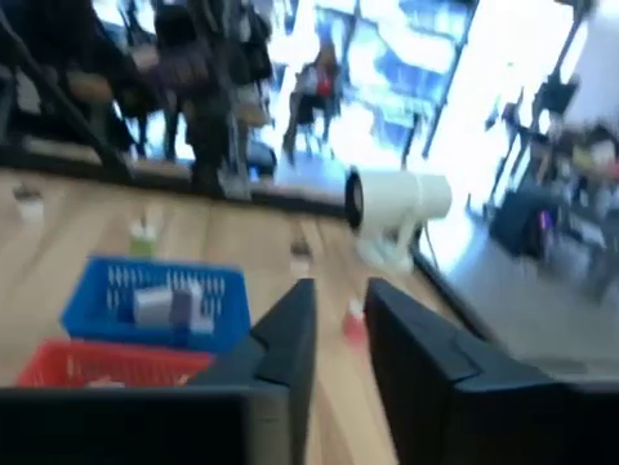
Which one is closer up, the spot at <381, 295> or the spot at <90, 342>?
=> spot at <381, 295>
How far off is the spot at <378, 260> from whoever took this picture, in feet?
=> 2.2
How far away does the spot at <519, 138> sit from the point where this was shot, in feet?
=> 11.6
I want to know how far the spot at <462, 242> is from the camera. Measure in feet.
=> 10.9
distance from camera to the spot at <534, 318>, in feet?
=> 8.1
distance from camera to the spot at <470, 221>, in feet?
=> 12.4
